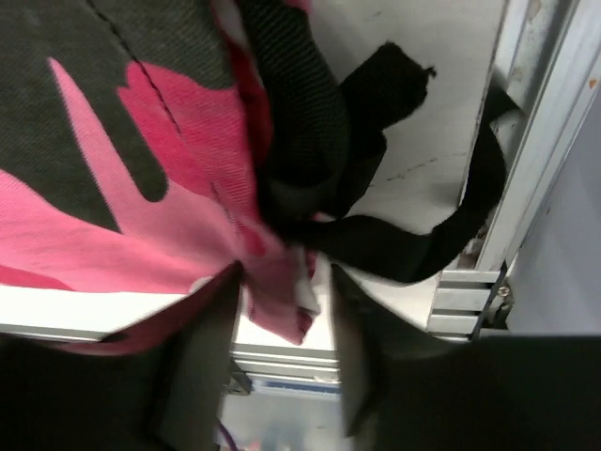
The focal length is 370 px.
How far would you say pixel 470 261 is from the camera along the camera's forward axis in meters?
0.167

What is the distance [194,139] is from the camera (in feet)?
0.279

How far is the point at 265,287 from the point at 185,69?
8.0 cm

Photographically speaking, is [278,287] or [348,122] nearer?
[348,122]

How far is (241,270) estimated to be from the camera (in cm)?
13.4

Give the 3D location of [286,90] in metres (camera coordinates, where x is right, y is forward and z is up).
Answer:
(-0.003, 0.074, 0.028)

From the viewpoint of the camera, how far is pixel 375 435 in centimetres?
6.4

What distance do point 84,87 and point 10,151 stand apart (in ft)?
0.115

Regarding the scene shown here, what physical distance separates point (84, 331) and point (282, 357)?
0.480ft

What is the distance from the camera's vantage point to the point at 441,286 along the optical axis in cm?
18.2

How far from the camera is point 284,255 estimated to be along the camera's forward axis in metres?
0.116

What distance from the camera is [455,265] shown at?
170mm

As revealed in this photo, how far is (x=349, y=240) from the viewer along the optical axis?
106mm

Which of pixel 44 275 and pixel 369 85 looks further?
pixel 44 275

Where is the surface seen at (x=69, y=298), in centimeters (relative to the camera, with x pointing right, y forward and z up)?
(-13.8, 21.7, -4.0)

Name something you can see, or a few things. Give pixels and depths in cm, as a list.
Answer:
- cloth [277, 296]: 13.6 cm

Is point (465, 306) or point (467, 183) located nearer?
point (467, 183)

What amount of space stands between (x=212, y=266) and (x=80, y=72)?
7.5 centimetres
